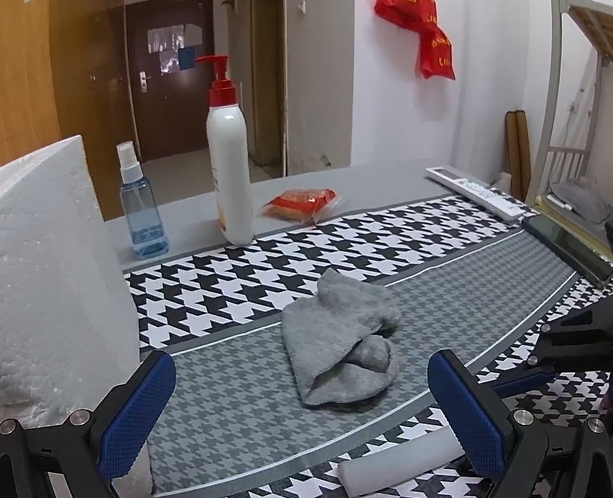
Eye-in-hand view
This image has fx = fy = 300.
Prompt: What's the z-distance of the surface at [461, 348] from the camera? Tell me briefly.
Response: 20.6 cm, roughly.

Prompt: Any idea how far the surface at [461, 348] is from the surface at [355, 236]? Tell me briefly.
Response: About 17.3 cm.

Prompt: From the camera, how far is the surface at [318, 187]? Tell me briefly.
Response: I'd say 45.4 cm.

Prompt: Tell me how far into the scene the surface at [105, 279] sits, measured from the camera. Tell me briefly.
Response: Approximately 16.6 cm.

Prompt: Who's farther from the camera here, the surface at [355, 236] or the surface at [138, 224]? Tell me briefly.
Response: The surface at [355, 236] is the farther one.

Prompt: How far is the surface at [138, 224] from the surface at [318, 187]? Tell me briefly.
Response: It comes to 26.6 cm.

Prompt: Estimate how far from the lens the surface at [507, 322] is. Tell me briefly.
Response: Roughly 22.3 cm.

